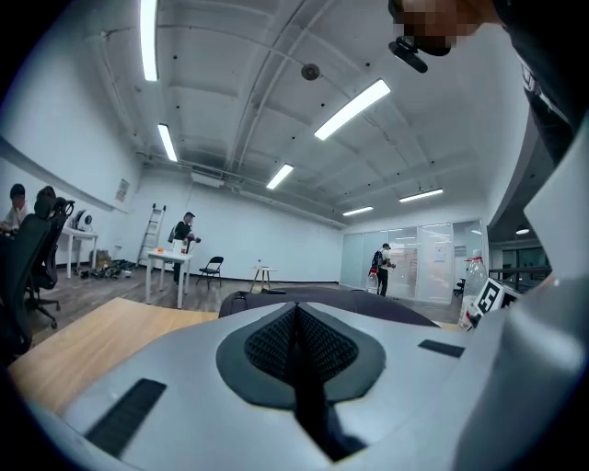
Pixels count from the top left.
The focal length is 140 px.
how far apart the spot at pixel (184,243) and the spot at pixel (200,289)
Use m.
1.24
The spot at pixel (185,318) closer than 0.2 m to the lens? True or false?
False.
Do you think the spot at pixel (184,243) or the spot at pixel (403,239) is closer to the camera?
spot at pixel (184,243)
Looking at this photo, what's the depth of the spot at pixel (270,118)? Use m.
2.34
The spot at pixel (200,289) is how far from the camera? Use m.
2.64
